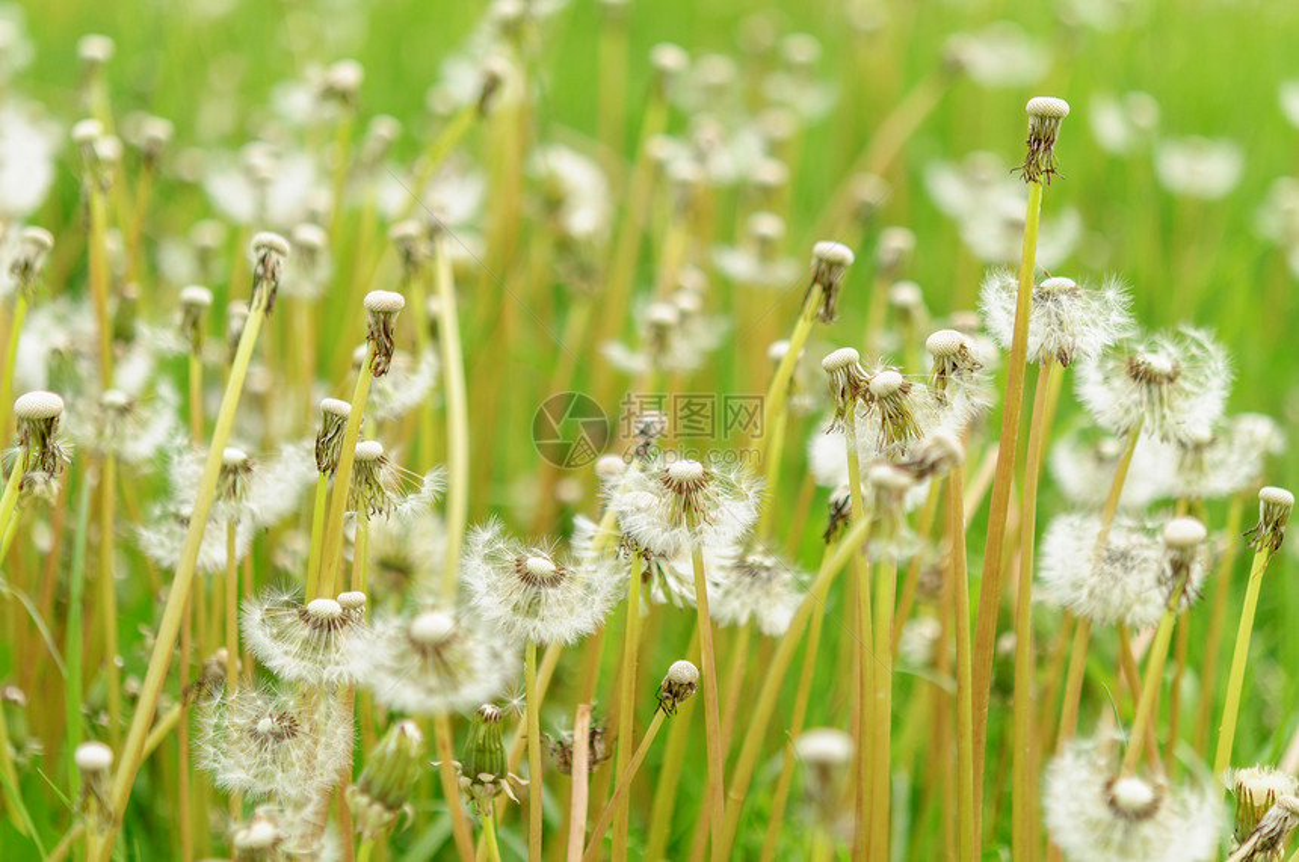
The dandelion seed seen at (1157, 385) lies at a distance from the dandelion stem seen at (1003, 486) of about 0.074 metres.
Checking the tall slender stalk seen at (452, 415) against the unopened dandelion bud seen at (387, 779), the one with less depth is the unopened dandelion bud.
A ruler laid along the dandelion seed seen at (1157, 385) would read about 0.045 metres.
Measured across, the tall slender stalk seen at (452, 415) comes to 0.006 metres.
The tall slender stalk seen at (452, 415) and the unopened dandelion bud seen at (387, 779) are 0.146 metres apart.
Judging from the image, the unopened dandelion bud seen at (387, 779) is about 0.030 metres long.
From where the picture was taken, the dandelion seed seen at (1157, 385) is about 0.523 metres away.
